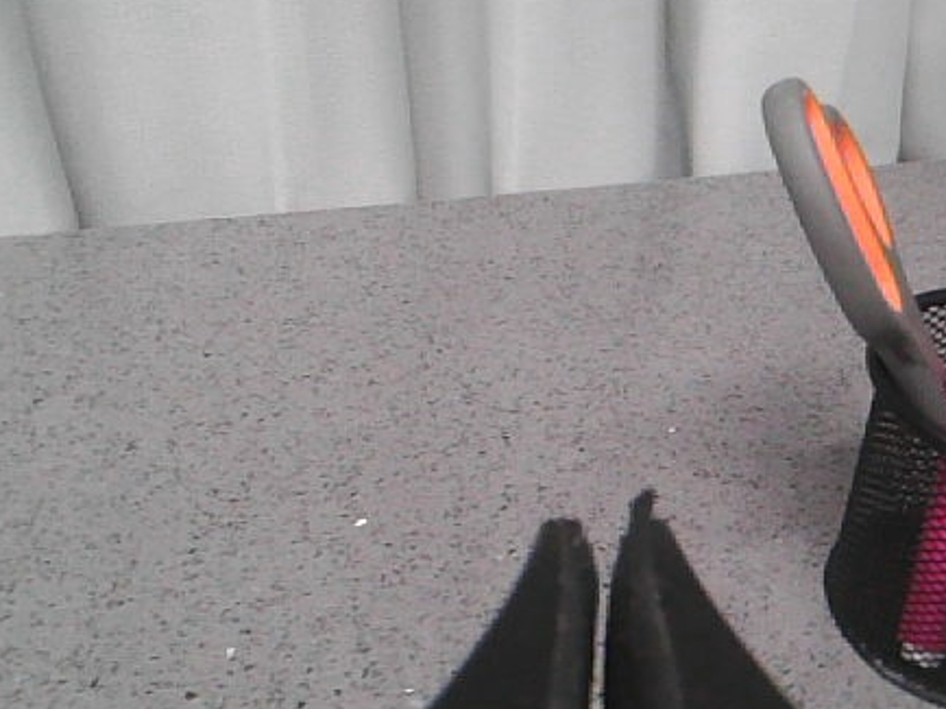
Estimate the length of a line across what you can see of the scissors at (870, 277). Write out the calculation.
Physical size ~ 9.7 cm
Edges: (787, 80), (929, 418)
Apparent size = sqrt((929 - 787)**2 + (418 - 80)**2) = 367 px
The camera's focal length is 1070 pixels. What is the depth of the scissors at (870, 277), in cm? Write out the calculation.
Depth = focal length * physical size / apparent size = 1070 * 9.7 / 367 = 28.3 cm
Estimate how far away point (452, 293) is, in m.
0.487
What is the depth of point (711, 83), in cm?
58.0
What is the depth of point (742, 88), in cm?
58.3
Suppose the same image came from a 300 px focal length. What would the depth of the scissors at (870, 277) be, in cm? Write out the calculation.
Depth = focal length * physical size / apparent size = 300 * 9.7 / 367 = 7.9 cm
